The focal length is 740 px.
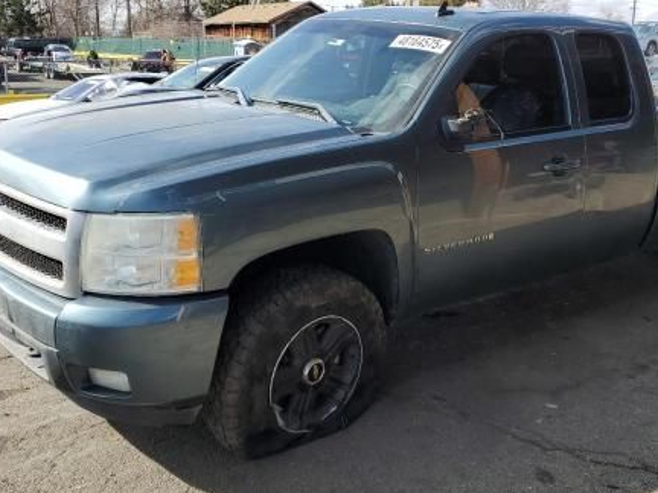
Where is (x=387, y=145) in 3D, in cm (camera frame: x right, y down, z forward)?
(26, -44, 323)

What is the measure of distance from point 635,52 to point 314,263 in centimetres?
265

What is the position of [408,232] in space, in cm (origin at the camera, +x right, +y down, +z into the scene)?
(36, -7, 334)

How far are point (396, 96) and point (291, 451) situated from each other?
1.71 metres

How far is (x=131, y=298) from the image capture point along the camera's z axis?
2736 mm

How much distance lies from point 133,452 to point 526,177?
2.29 m

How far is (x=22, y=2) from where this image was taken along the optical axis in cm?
7261

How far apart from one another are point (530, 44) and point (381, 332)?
180 centimetres

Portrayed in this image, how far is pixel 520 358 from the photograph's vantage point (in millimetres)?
4280

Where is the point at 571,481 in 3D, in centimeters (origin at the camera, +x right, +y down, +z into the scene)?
(103, 99, 310)

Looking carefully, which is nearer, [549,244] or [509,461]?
[509,461]

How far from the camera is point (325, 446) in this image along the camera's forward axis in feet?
11.0

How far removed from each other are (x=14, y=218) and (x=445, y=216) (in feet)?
6.07

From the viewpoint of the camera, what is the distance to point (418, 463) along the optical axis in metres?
3.22

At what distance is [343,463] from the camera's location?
10.5 feet

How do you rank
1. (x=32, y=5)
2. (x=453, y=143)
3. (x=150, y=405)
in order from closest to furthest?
(x=150, y=405) < (x=453, y=143) < (x=32, y=5)

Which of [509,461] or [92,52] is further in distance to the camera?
[92,52]

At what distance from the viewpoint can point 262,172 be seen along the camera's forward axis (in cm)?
288

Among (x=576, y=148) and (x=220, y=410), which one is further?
(x=576, y=148)

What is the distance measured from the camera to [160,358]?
2.71 meters

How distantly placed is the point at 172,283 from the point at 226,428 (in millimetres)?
697

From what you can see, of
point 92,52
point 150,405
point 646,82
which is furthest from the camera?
point 92,52

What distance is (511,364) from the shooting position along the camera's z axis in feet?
13.8
